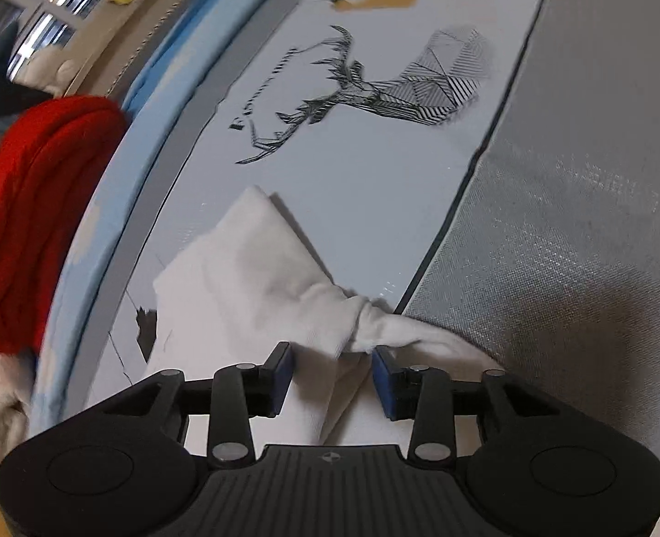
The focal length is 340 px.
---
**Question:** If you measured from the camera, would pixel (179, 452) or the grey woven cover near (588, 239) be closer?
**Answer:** pixel (179, 452)

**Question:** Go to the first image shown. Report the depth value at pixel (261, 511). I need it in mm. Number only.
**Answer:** 42

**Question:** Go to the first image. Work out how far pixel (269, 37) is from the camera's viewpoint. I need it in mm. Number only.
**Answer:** 377

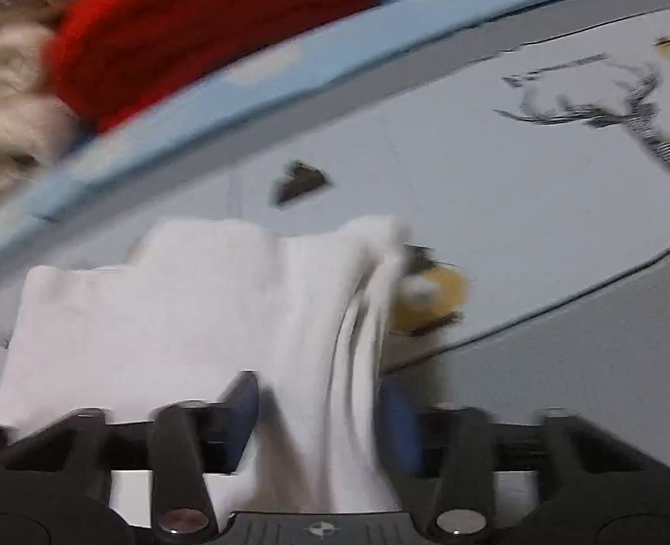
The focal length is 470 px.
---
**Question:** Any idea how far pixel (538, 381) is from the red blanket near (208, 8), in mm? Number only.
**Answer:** 693

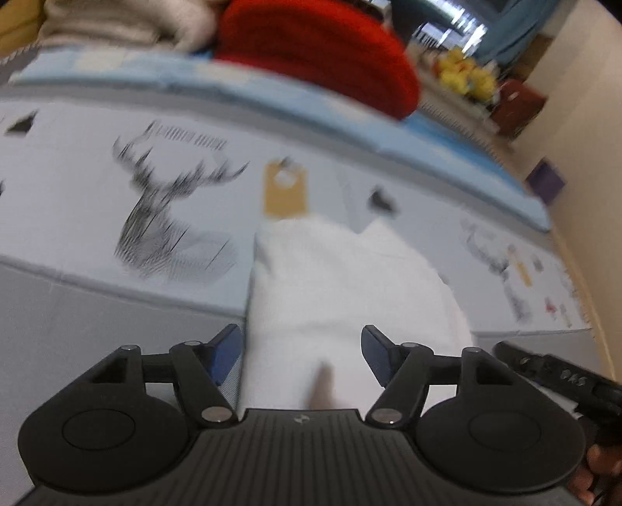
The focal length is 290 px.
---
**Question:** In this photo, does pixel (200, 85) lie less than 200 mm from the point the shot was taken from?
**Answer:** no

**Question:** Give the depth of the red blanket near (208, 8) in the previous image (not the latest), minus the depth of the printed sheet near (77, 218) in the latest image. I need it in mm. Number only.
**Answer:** 413

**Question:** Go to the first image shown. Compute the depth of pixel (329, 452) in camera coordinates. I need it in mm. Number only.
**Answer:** 58

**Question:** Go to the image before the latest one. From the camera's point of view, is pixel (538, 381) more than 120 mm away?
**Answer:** yes

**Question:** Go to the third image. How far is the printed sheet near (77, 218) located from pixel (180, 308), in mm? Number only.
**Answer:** 151

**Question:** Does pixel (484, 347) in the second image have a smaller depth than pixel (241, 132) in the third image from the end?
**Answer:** yes

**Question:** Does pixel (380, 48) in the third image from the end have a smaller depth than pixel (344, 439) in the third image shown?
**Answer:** no

